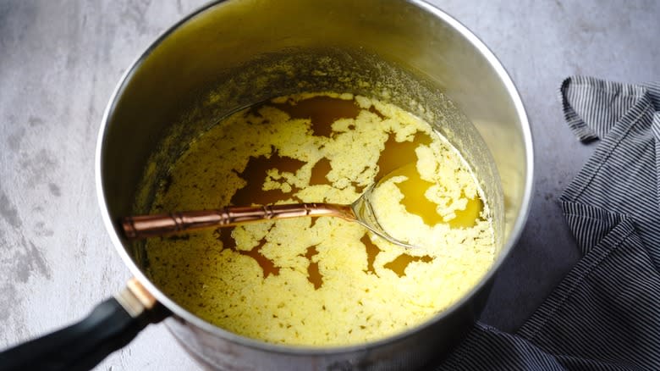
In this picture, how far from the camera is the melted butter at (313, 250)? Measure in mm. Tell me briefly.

I'd estimate 480 mm.

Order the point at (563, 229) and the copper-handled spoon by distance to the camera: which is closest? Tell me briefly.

Going with the copper-handled spoon.

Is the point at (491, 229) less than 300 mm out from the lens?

no

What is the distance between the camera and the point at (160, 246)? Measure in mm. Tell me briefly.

The camera is 487 mm from the point at (160, 246).

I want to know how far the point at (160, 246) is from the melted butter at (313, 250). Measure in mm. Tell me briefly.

Roughly 76 mm in a straight line.

